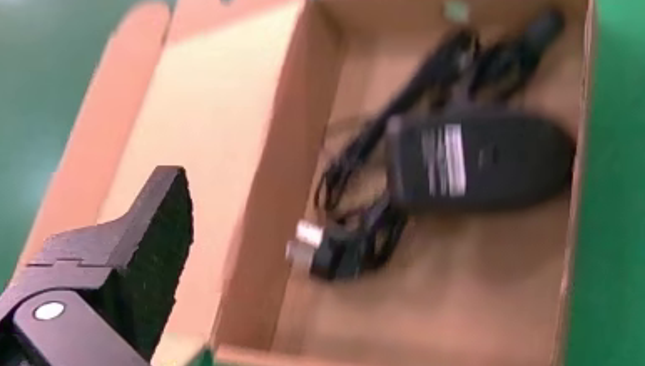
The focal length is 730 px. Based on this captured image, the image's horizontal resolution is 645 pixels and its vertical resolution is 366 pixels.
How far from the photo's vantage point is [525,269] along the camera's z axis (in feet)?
1.229

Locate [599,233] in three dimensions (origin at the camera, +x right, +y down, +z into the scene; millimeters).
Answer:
(145, 26, 372)

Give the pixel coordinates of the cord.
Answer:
(363, 219)

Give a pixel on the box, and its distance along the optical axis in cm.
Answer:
(405, 365), 38.8 cm

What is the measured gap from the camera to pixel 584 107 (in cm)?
38.4

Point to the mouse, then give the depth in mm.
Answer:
(478,159), 366 mm

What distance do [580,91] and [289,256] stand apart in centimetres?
19.4

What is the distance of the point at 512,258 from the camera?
0.380m

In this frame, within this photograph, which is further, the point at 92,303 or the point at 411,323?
the point at 411,323

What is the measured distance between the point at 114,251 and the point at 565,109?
329 millimetres

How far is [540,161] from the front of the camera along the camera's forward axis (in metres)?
0.367

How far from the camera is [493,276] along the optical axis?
1.251 feet

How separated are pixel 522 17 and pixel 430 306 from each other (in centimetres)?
17.7

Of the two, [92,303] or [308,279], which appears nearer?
[92,303]

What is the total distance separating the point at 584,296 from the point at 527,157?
7.6 centimetres

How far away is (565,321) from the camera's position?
35.3 centimetres

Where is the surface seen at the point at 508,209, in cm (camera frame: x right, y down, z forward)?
(9.7, 1.4, 37.2)

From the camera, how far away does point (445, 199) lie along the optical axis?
371 mm

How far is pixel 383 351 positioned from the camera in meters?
0.396
